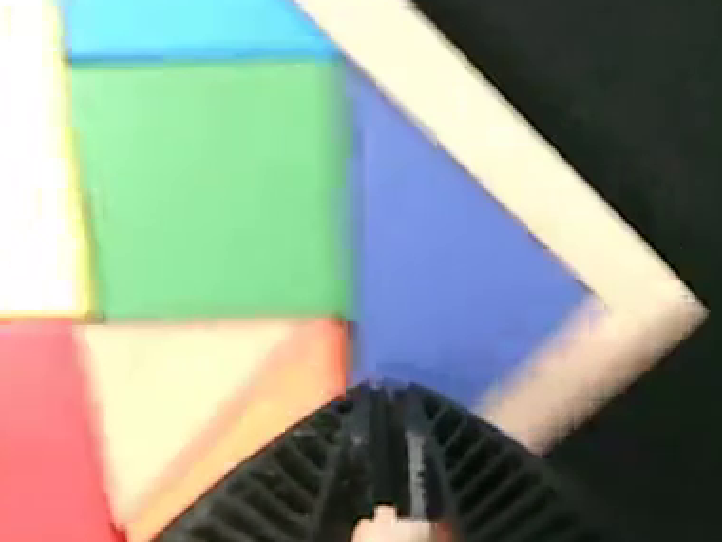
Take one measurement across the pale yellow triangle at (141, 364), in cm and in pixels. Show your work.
Actual size ~ 2.3 cm
Endpoints: (98, 326), (211, 425)
Apparent size = sqrt((211 - 98)**2 + (425 - 326)**2) = 150 px
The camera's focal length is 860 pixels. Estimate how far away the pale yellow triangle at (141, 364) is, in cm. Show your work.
Depth = focal length * actual size / apparent size = 860 * 2.3 / 150 = 13.2 cm
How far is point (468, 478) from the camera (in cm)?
11.2
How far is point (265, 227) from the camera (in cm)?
12.6
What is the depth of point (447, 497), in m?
0.106
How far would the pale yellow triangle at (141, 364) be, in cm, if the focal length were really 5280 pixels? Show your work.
Depth = focal length * actual size / apparent size = 5280 * 2.3 / 150 = 81.0 cm
